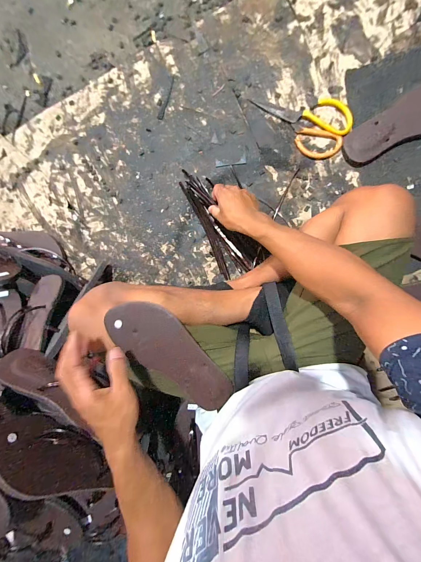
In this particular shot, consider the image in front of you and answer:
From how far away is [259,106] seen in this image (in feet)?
1.67

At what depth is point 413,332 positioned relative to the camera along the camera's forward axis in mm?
225

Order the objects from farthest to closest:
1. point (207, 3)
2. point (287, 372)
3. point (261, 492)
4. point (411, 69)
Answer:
1. point (207, 3)
2. point (411, 69)
3. point (287, 372)
4. point (261, 492)

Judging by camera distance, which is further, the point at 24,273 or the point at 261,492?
the point at 24,273

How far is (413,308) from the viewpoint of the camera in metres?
0.25

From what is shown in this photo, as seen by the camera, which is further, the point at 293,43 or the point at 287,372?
the point at 293,43

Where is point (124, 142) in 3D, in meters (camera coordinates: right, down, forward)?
(-0.205, -0.329, 0.556)

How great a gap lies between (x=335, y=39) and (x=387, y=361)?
62.4 cm

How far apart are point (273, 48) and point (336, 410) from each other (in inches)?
26.36

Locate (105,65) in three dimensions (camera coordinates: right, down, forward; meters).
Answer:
(-0.243, -0.498, 0.541)

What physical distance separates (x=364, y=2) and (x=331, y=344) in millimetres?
661

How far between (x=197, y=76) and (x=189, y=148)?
0.15 metres

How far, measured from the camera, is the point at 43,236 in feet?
1.98

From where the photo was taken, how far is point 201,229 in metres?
0.56

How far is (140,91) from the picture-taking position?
53.6 cm

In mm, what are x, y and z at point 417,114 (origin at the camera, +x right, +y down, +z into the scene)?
(406, -326, 459)

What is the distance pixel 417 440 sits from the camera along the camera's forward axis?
171 millimetres

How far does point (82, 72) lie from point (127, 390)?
70.4 centimetres

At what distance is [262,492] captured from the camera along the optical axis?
0.20m

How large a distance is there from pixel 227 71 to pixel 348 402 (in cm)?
64.8

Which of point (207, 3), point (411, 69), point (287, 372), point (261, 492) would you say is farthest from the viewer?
point (207, 3)

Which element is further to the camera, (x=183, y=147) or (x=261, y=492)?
(x=183, y=147)

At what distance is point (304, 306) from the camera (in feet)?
1.36
